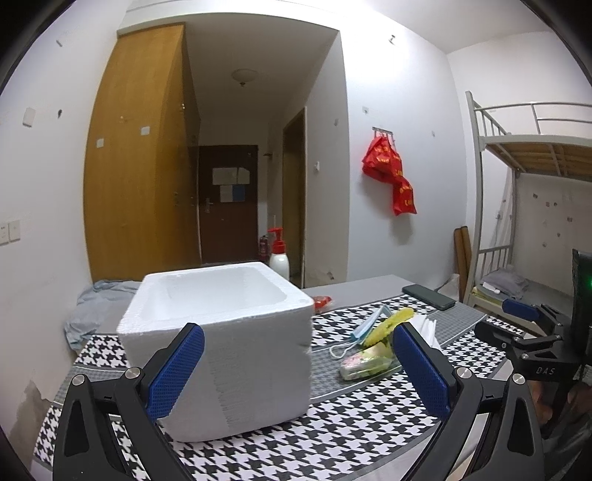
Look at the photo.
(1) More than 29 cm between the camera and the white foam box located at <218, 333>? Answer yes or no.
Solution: no
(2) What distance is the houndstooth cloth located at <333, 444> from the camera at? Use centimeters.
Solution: approximately 19.2 cm
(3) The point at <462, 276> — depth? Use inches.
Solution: approximately 77.1 in
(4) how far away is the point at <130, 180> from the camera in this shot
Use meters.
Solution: approximately 1.094 m
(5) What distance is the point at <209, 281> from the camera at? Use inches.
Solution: approximately 12.2 in
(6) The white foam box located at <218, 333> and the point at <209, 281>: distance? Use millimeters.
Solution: approximately 158 mm
